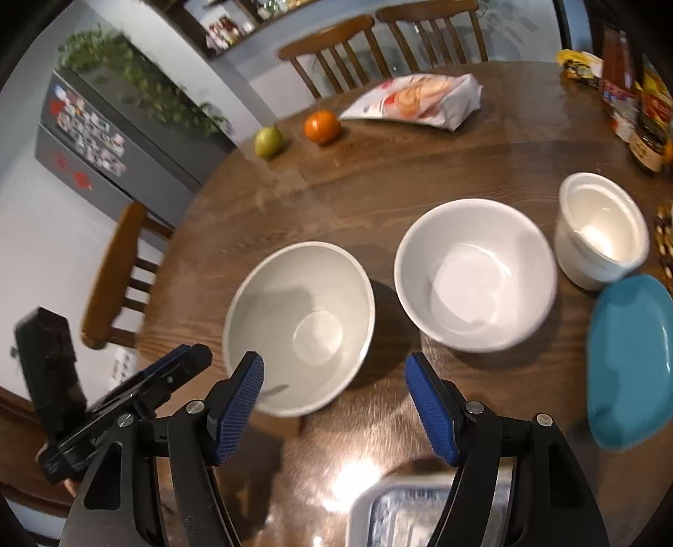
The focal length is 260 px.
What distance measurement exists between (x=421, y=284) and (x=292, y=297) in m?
0.120

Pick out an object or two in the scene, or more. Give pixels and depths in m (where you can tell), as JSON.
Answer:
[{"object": "blue-patterned square plate", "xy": [412, 517]}, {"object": "white bowl", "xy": [475, 273], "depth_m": 0.196}, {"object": "large grey-white bowl", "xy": [300, 324], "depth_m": 0.248}, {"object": "teal plate", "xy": [631, 362]}, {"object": "small white pot", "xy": [601, 227]}]

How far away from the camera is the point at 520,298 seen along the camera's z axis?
163 mm

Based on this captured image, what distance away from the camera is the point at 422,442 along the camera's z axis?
0.163 m

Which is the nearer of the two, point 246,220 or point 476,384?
point 476,384

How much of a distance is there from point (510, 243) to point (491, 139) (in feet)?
0.591

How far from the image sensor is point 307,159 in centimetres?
39.5

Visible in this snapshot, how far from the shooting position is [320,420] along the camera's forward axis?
20.7 cm

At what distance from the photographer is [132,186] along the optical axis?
1.017 m

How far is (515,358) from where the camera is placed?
0.156m

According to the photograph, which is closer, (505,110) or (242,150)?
(505,110)

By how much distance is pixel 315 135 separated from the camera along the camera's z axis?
0.367 meters

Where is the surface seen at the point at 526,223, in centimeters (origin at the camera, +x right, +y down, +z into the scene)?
(13.9, -4.7, 14.6)

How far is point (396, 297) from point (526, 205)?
0.165 m

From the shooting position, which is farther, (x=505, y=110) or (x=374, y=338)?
(x=505, y=110)

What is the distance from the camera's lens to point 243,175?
0.492 metres

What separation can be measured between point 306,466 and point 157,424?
173mm

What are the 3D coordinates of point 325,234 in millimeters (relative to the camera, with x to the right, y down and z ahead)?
(-11, -62, 297)
